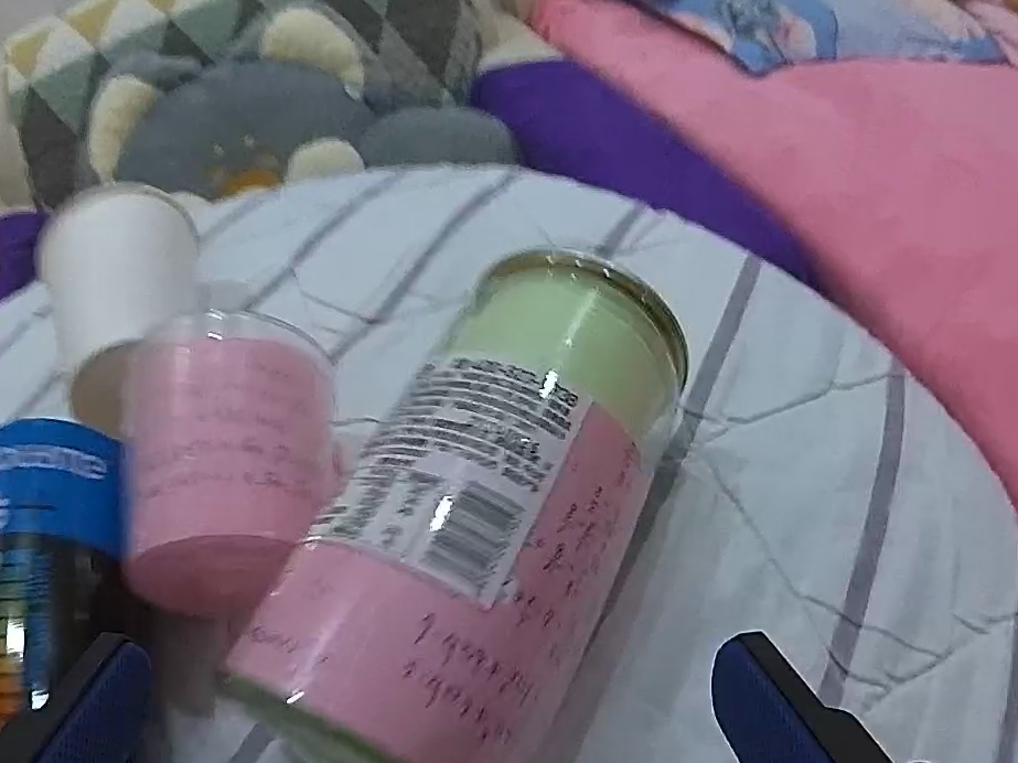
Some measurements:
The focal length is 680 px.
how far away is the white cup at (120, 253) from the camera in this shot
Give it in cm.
23.1 centimeters
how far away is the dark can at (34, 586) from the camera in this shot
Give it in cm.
14.3 centimeters
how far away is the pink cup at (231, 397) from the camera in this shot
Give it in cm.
16.9 centimeters
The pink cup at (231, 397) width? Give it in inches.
2.2 inches
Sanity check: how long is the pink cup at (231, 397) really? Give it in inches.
3.2 inches
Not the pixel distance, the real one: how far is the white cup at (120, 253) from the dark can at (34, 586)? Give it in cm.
14.0 centimeters
